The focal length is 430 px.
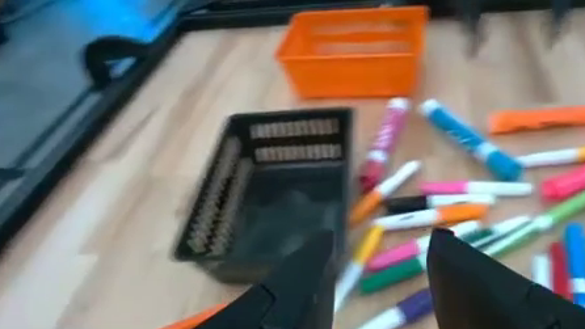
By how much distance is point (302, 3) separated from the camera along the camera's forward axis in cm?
66.1

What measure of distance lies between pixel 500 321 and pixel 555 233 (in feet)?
0.890

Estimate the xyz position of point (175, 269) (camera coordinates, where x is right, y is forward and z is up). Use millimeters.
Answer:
(-89, 338, -81)

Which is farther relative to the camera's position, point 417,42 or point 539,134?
point 417,42

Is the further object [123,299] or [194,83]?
[194,83]

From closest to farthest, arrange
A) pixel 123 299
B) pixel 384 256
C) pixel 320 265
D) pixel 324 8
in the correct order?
pixel 320 265 < pixel 384 256 < pixel 123 299 < pixel 324 8

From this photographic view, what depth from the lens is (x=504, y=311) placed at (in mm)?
62

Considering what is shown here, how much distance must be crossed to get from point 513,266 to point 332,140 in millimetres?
180

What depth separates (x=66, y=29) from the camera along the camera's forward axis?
3346 mm

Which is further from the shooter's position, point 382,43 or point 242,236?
point 382,43

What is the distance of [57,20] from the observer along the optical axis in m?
3.524

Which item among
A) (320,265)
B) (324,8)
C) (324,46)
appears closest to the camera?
(320,265)

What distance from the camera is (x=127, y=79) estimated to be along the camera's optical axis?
56.6 centimetres

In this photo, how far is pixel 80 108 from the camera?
2411 millimetres

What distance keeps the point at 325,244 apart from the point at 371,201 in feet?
0.828

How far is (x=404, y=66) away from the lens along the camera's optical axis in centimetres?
41.6

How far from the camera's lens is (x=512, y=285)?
0.069 m

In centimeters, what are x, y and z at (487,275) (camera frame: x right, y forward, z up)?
(3.6, 7.3, -2.0)

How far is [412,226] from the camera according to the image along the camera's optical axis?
1.035 ft

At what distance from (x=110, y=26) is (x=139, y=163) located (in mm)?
3175

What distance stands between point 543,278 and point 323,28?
1.238ft

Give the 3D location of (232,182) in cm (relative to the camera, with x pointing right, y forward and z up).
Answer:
(-4.9, 37.0, -1.6)

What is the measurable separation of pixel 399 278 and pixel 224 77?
363mm
